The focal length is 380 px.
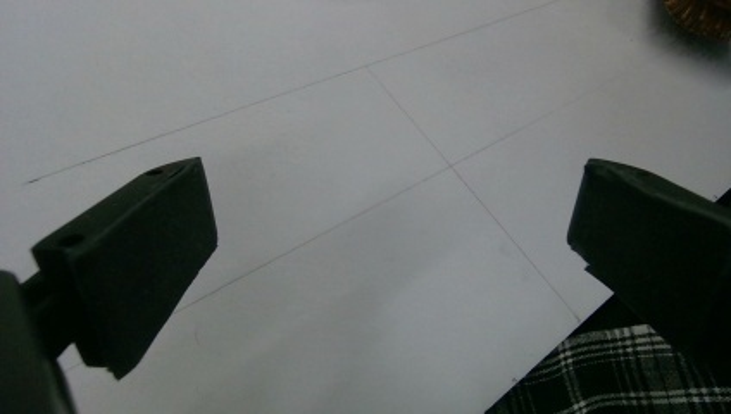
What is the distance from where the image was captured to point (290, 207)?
0.194 m

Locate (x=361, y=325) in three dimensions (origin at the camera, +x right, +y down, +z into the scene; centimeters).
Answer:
(-0.2, 5.4, 17.1)

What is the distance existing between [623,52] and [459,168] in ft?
0.694

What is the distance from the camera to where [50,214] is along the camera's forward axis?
171 millimetres

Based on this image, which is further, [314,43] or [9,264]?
[314,43]

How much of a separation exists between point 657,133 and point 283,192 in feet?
0.883

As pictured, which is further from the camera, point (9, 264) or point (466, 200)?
point (466, 200)

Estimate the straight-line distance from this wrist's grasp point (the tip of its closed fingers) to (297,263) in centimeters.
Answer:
8.7

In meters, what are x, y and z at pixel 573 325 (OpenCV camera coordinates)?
(0.105, 0.060, 0.189)

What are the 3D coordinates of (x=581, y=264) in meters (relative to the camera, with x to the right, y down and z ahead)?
(0.120, 0.032, 0.206)

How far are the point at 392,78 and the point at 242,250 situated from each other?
15.2 cm

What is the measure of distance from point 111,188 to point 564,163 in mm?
261

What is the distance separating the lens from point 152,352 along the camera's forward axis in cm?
15.2

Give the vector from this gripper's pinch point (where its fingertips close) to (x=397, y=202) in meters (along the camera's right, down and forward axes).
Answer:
(0.013, 0.002, 0.098)

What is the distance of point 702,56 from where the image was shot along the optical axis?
33.0 cm

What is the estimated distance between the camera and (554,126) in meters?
0.255

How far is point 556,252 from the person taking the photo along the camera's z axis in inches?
8.18

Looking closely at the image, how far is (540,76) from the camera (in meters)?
0.279

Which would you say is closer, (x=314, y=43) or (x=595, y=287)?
(x=595, y=287)

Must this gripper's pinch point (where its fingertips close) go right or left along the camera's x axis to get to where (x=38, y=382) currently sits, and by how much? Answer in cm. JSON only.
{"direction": "left", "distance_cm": 4.0}

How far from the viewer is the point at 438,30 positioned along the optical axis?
0.286m

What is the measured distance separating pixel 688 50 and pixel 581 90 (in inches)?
5.70

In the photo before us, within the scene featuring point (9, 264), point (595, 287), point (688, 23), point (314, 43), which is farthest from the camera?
point (688, 23)

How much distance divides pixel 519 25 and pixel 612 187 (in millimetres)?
281

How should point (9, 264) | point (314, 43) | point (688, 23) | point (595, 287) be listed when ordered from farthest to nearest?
point (688, 23) > point (314, 43) > point (595, 287) > point (9, 264)

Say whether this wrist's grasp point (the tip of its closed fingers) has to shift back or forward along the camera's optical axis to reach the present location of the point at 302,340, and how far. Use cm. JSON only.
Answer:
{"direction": "forward", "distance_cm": 5.6}

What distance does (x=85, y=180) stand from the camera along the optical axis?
7.15 inches
